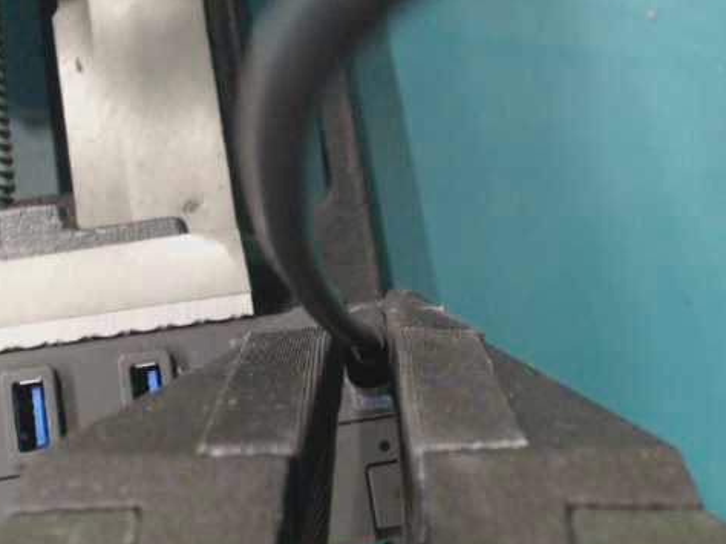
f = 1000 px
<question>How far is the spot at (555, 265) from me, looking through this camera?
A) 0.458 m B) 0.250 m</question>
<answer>B)</answer>
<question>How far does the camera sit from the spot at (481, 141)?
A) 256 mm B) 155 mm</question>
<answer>A)</answer>
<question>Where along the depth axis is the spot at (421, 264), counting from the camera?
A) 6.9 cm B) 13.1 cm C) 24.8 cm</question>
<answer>C)</answer>
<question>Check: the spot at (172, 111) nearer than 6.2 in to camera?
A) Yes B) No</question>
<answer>B)</answer>
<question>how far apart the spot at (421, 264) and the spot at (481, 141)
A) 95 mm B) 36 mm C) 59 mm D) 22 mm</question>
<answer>B)</answer>
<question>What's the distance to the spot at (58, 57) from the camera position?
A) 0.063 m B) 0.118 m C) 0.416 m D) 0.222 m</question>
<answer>D)</answer>
